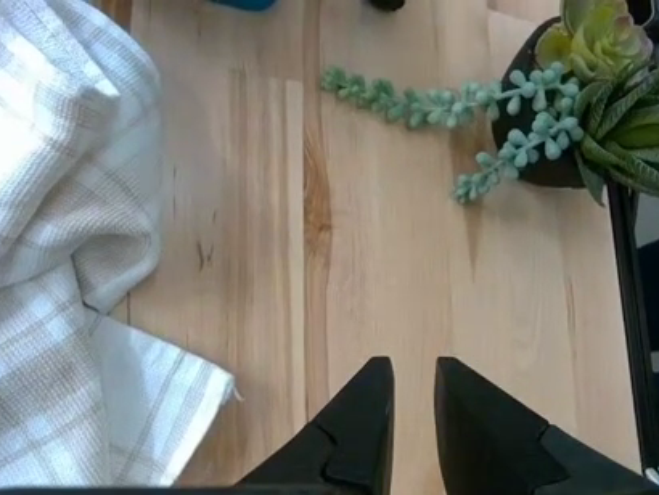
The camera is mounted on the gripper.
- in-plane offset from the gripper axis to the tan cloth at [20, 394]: 14.5 centimeters to the left and 4.7 centimeters down
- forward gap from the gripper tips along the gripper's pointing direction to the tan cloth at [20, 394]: 7.4 centimeters
